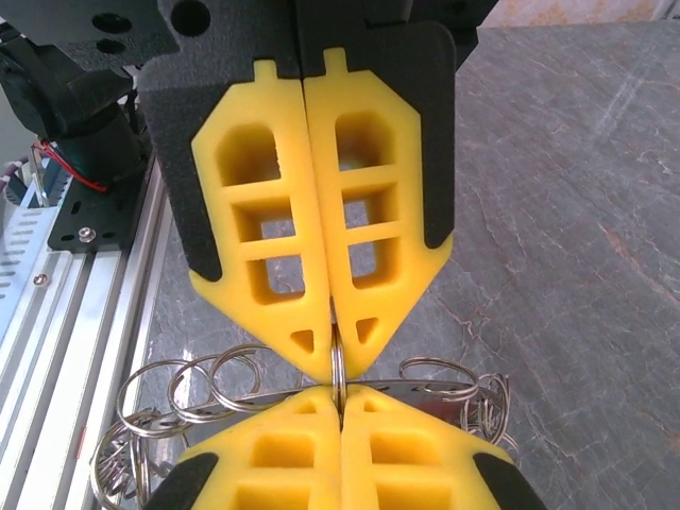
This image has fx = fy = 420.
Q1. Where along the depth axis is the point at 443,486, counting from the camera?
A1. It's roughly 0.058 m from the lens.

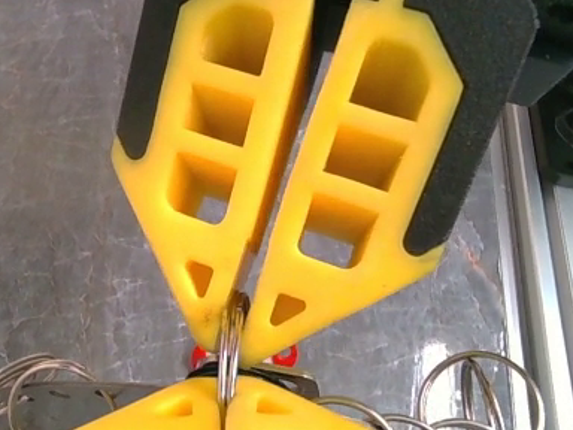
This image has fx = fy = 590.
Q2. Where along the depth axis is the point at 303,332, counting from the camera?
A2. It's roughly 0.097 m from the lens.

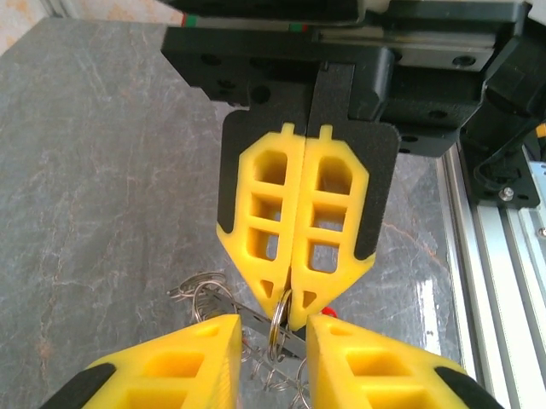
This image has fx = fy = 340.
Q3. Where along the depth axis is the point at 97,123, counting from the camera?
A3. It's roughly 0.465 m from the lens.

